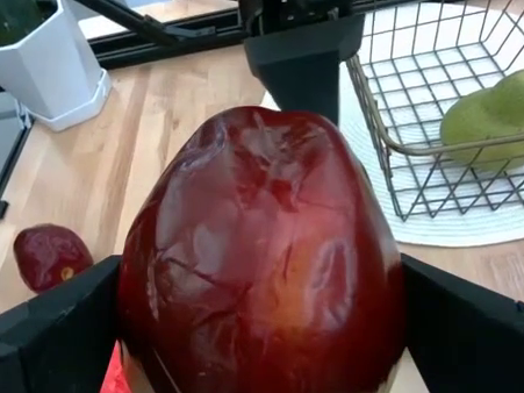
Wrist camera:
If you edit the photo so the dark red apple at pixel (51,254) and the green pear trade places, would the dark red apple then be on the right or left of the green pear?
Options: left | right

right

On which side should I place a label so it stays clear of the green pear, right or left?
Options: right | left

left

Swiping the dark red apple away from the gripper: right or left, from the camera's view?
Options: left | right

left

